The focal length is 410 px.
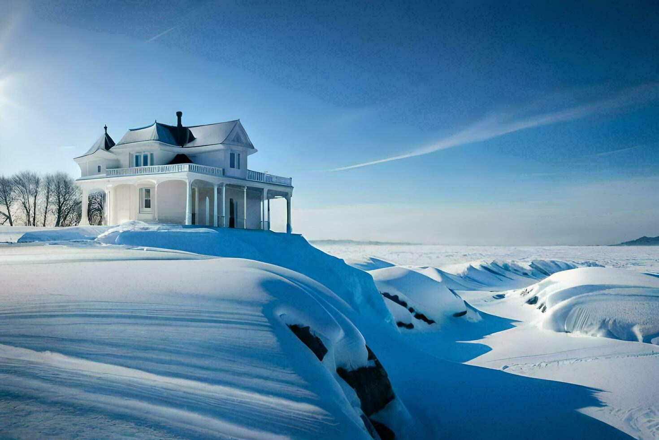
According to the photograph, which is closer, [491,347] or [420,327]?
[491,347]

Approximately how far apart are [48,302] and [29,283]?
1.10m

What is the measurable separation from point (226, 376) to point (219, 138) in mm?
25760

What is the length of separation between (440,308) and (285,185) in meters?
14.1

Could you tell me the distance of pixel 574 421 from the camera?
8.46 meters

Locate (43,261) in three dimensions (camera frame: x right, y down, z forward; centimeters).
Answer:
(-593, 86, 848)

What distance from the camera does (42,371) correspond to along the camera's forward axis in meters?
4.07

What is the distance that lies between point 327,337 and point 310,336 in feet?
1.20

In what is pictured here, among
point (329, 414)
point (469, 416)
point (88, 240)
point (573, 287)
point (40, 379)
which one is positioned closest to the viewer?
point (40, 379)

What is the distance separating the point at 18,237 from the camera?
2091 centimetres

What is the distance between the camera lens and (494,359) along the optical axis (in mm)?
14367

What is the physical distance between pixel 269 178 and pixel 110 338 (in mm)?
24991

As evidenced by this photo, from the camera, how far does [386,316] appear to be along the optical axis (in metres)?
19.4

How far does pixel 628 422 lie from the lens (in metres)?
8.49

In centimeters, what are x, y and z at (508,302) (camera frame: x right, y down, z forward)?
(1369, 631, 3136)

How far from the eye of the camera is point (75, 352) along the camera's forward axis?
4.55 m

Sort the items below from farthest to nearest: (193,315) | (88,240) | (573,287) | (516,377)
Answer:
(573,287), (88,240), (516,377), (193,315)

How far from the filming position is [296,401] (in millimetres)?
4691

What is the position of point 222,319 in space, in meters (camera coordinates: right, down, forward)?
(-1.51, 1.40, 5.77)

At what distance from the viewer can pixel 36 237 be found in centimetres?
1675

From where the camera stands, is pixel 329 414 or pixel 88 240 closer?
pixel 329 414

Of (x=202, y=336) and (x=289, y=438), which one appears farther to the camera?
(x=202, y=336)

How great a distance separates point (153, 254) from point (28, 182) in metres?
40.3
